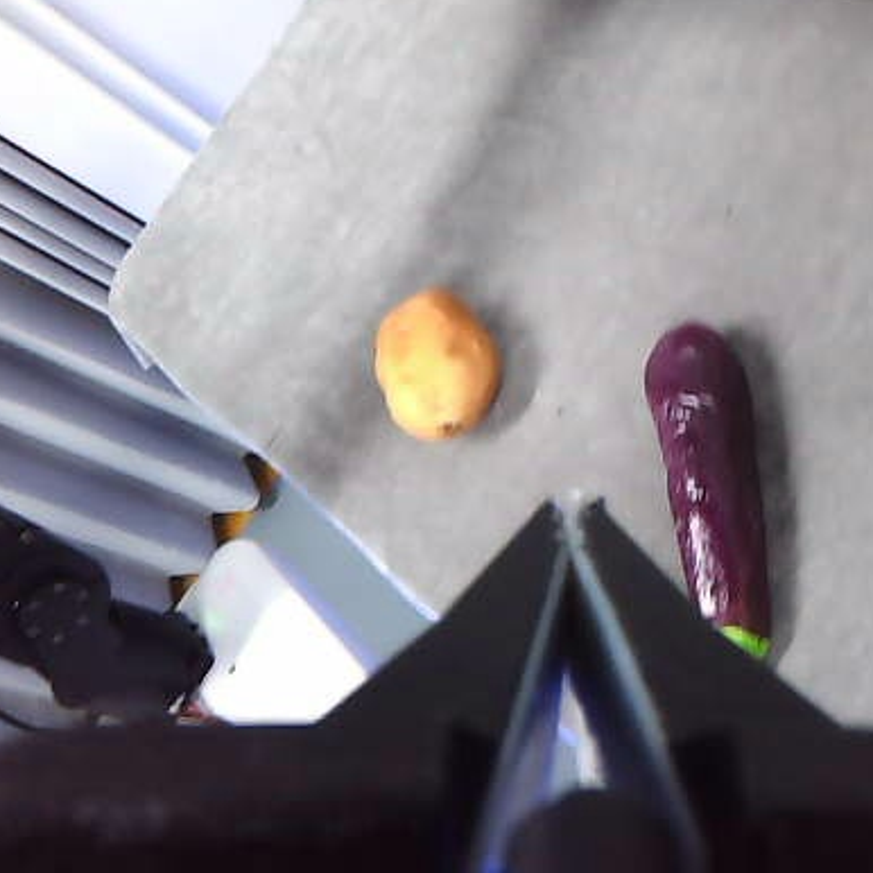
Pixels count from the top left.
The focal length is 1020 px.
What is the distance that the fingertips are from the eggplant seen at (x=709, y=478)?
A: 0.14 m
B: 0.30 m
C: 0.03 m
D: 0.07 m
B: 0.30 m
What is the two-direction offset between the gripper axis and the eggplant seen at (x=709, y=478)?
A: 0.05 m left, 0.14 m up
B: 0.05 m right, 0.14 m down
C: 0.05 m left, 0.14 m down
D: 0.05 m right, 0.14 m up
B: 0.05 m right, 0.14 m down
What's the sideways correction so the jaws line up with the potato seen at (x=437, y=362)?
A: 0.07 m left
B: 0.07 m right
A: 0.07 m left
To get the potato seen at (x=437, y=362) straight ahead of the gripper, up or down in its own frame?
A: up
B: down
B: down
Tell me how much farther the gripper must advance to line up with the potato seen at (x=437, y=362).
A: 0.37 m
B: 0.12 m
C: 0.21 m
A: 0.37 m
